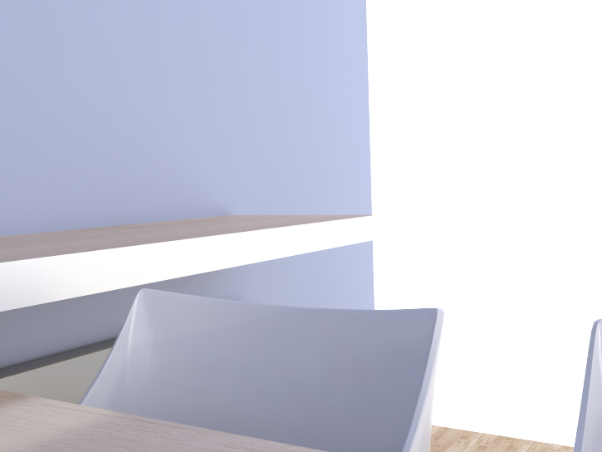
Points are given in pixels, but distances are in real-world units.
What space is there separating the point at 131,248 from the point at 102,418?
468mm

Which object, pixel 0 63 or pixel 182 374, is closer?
pixel 182 374

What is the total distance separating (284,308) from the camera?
953 millimetres

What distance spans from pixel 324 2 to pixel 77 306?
1425mm

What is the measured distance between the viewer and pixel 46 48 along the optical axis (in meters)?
1.55

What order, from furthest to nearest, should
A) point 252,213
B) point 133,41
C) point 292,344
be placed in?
point 252,213
point 133,41
point 292,344

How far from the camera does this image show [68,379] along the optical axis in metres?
1.51

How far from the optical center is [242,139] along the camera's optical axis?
2130 mm

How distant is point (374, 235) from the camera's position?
183 cm

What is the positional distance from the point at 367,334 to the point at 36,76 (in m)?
1.01

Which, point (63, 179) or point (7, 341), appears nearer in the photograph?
point (7, 341)

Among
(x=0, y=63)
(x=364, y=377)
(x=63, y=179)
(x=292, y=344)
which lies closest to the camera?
(x=364, y=377)

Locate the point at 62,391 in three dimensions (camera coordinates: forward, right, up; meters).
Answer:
(1.50, -0.48, -0.33)

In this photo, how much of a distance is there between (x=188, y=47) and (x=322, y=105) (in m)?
0.70

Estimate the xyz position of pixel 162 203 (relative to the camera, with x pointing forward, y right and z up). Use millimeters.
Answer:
(1852, -347, 57)

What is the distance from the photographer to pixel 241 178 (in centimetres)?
213

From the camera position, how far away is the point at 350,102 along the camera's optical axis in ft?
8.84

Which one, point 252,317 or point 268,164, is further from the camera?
point 268,164

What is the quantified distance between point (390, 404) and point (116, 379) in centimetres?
37

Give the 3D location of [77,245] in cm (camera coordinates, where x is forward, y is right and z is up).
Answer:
(117, -35, -3)

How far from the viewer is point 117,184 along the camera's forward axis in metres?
1.72

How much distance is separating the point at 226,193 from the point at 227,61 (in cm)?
37

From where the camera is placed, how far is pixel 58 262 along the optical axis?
1012 millimetres
